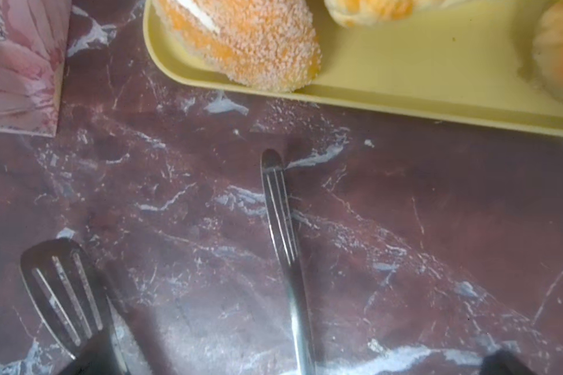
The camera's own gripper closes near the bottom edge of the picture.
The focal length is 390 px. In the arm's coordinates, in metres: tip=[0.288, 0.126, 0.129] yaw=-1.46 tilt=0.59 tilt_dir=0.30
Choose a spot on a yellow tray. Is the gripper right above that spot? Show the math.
Yellow tray: pixel (442, 64)
Where the gripper would land: (322, 274)
Error right in the picture ~ 0.064 m
Error up in the picture ~ 0.105 m
Picture right, in the arm's axes = (cos(yaw), sin(yaw)) = (cos(-1.46), sin(-1.46)) = (0.111, -0.994)
Picture up, in the arm's axes = (-sin(yaw), cos(yaw)) = (0.994, 0.111)
Move = error right * picture right + error up * picture up = 0.064 * (0.111, -0.994) + 0.105 * (0.994, 0.111) = (0.111, -0.052) m
New position = tip + move = (0.288, 0.126) + (0.111, -0.052) = (0.399, 0.074) m
Distance to move = sqrt(0.111**2 + (-0.052)**2) = 0.123 m
Lined up (within 0.02 m)? 0.123 >= 0.02, so no
